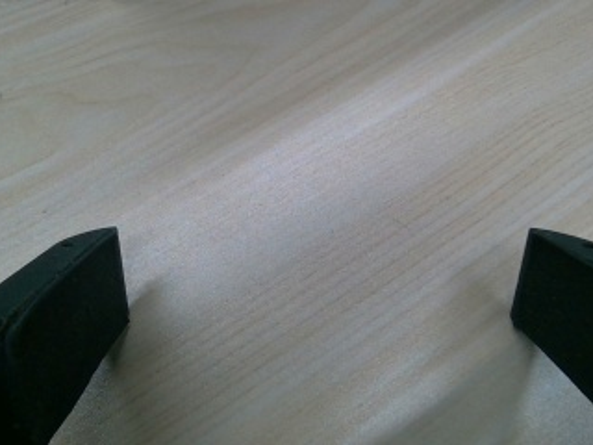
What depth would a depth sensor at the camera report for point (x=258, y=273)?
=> 10.7 centimetres
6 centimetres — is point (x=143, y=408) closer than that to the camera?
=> Nope
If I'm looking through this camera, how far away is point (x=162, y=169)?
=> 11.9 centimetres
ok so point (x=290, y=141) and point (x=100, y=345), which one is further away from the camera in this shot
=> Point (x=290, y=141)
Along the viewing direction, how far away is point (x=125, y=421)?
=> 9.1 centimetres
